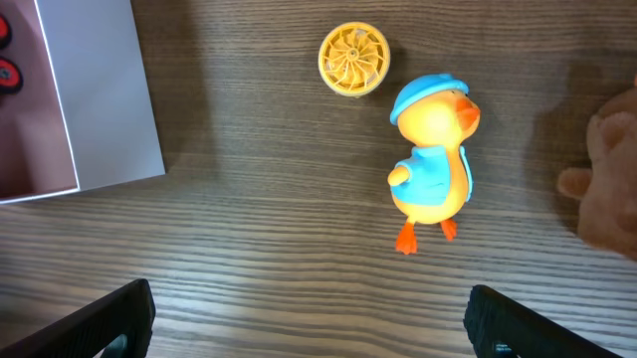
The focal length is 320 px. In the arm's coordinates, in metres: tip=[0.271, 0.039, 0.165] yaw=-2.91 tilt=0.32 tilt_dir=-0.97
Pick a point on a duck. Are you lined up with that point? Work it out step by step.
Duck: pixel (434, 115)
Going straight down, the gripper lands at: (342, 192)
Offset right in the image: about 0.059 m
Offset up in the image: about 0.060 m
Image right, in the arm's axes = (cos(yaw), sin(yaw)) = (cos(-2.91), sin(-2.91)) = (-0.973, -0.230)
Image up, in the arm's axes = (-sin(yaw), cos(yaw)) = (0.230, -0.973)
Move = offset right * image right + offset up * image up = 0.059 * (-0.973, -0.230) + 0.060 * (0.230, -0.973) = (-0.044, -0.072) m
Target = tip + move = (0.271, 0.039) + (-0.044, -0.072) = (0.227, -0.033) m
Distance to move = sqrt((-0.044)^2 + (-0.072)^2) = 0.084 m
Lined up (within 0.02 m)? 0.084 >= 0.02, so no
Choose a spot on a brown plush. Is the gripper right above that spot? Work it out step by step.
Brown plush: pixel (602, 185)
Going straight down, the gripper lands at: (342, 192)
Offset right in the image: about 0.170 m
Offset up in the image: about 0.015 m
Image right, in the arm's axes = (cos(yaw), sin(yaw)) = (cos(-2.91), sin(-2.91)) = (-0.973, -0.230)
Image up, in the arm's axes = (-sin(yaw), cos(yaw)) = (0.230, -0.973)
Move = offset right * image right + offset up * image up = 0.170 * (-0.973, -0.230) + 0.015 * (0.230, -0.973) = (-0.162, -0.054) m
Target = tip + move = (0.271, 0.039) + (-0.162, -0.054) = (0.109, -0.015) m
Distance to move = sqrt((-0.162)^2 + (-0.054)^2) = 0.171 m
Lined up (within 0.02 m)? 0.171 >= 0.02, so no
